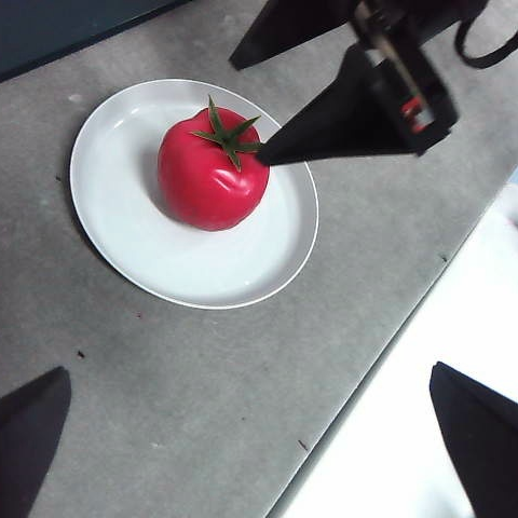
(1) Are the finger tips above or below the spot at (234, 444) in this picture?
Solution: In the picture, the finger tips are above the spot at (234, 444).
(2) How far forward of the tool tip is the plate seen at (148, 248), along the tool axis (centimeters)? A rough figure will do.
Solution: Around 22 cm forward.
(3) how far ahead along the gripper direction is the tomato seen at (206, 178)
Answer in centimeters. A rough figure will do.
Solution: 20 cm ahead.
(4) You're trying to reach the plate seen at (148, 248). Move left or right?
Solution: I'd say left.
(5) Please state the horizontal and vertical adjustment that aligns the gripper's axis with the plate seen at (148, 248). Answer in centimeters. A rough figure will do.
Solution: Move the gripper 7 cm left and 4 cm down.
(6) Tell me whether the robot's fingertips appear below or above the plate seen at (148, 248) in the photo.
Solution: In the photo, the robot's fingertips are below the plate seen at (148, 248).
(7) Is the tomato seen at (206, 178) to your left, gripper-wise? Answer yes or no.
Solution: Yes.
